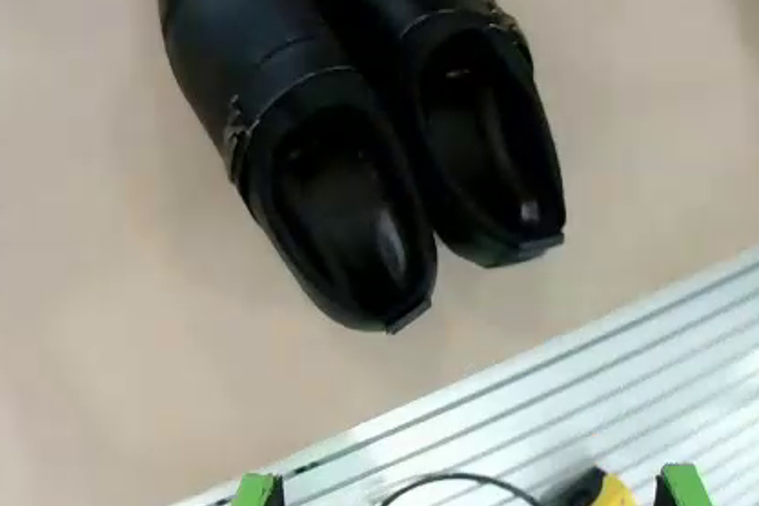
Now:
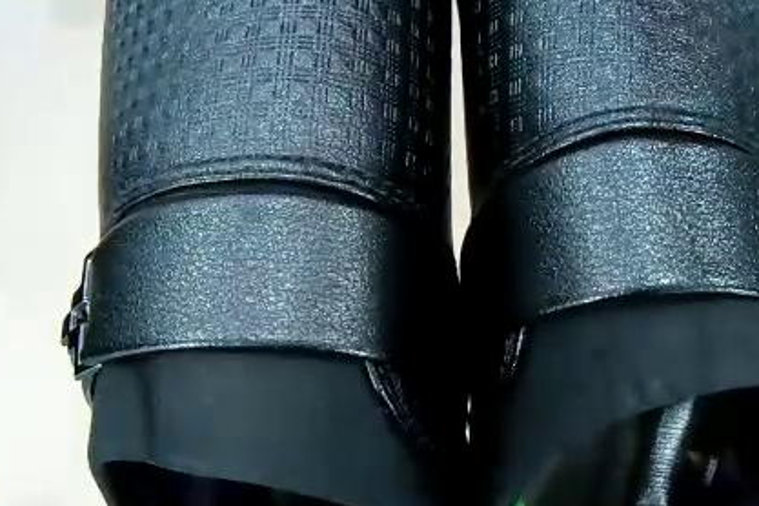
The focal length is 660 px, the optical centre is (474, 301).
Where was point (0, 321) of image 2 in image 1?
out of view
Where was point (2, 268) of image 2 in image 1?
out of view
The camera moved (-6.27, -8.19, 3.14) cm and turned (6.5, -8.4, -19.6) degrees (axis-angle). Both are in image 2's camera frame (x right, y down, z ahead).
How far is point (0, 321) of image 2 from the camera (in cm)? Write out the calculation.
Match in image 1: out of view, so can't triangulate
Depth by eye ≈ 30.6 cm
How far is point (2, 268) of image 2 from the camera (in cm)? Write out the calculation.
Match in image 1: out of view, so can't triangulate
Depth by eye ≈ 30.1 cm
